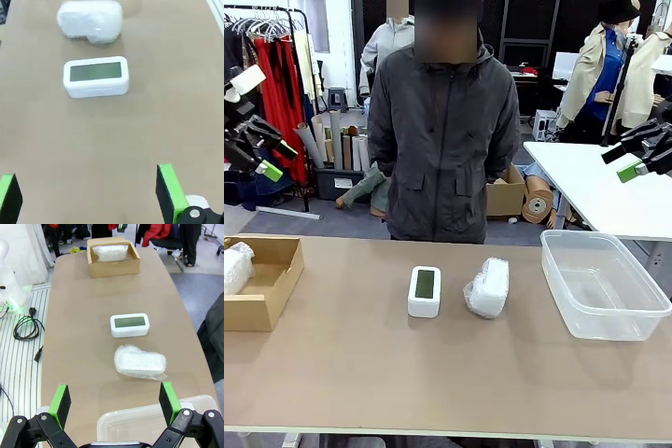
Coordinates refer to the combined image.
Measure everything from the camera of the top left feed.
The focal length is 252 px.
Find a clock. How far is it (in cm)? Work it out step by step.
Location: (96, 77)
Edges: (64, 80), (128, 74)
Span in the image = √((128 - 64)² + (80 - 74)²) = 64 px
True span ≈ 13.3 cm
Depth = focal length · true span / span in the image = 252 · 13.3 / 64 = 52.4 cm
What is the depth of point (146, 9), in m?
0.640
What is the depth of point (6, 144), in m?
0.533
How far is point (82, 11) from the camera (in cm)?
55.6
